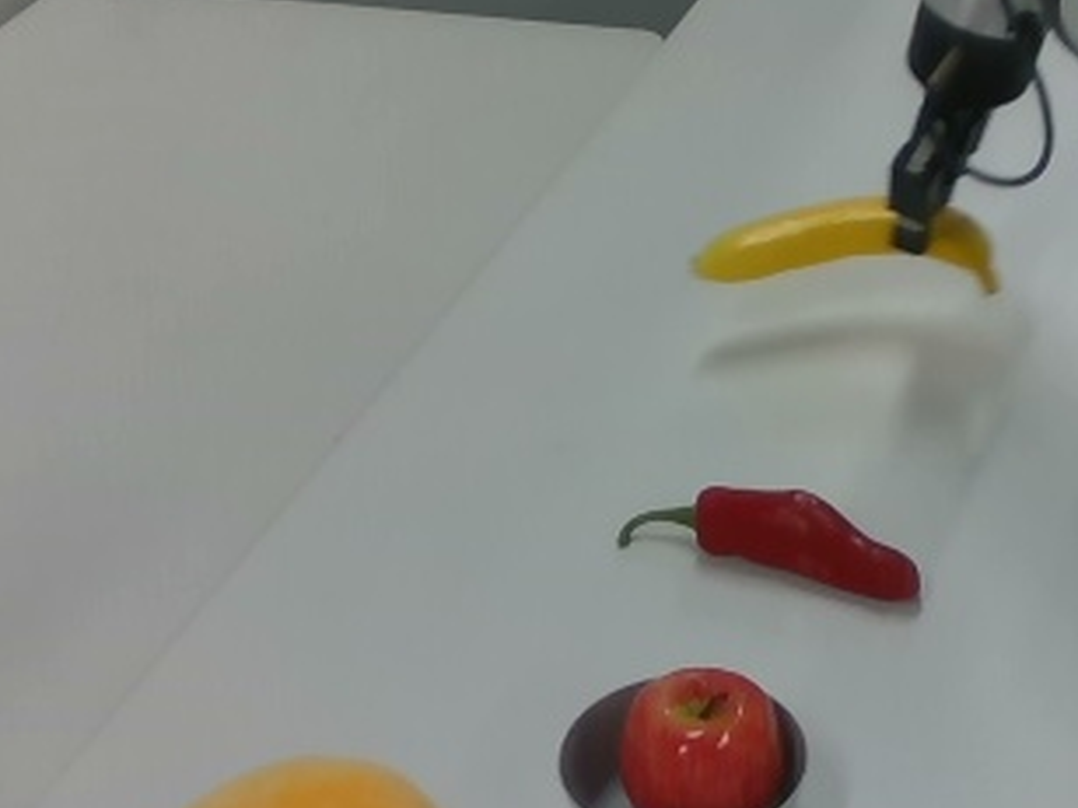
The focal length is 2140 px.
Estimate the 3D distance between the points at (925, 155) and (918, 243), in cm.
9.8
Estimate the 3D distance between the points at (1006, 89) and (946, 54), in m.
0.042
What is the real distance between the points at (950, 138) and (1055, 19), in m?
0.179
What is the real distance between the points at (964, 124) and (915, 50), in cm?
5.6
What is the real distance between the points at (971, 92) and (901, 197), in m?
0.087
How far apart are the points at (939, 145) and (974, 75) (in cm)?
5.2
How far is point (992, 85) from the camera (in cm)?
121.2
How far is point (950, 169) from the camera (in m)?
1.273
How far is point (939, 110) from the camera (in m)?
1.231
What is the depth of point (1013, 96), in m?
1.227
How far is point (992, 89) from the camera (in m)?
1.214
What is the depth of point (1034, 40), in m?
1.201
